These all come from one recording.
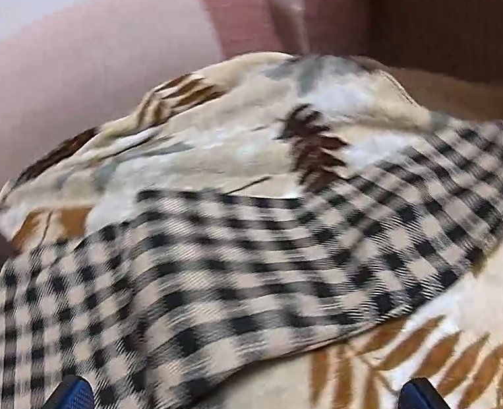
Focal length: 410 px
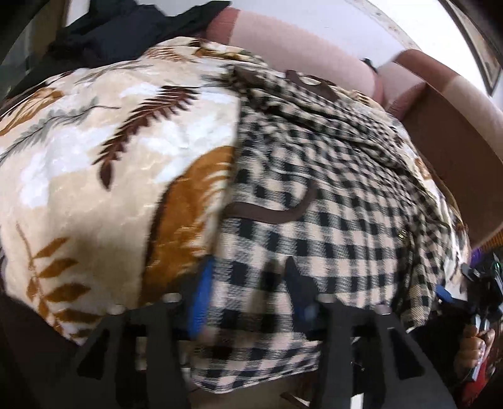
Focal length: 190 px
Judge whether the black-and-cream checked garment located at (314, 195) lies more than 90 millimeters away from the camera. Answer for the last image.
Yes.
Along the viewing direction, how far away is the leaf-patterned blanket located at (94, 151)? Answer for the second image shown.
Around 128 millimeters.
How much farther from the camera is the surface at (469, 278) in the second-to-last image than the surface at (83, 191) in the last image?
125 millimeters.
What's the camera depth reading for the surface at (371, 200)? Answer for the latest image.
Around 214 millimeters.
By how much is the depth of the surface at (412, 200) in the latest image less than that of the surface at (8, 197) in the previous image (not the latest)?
191 millimeters.
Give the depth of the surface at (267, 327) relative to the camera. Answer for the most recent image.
Around 111 millimeters.
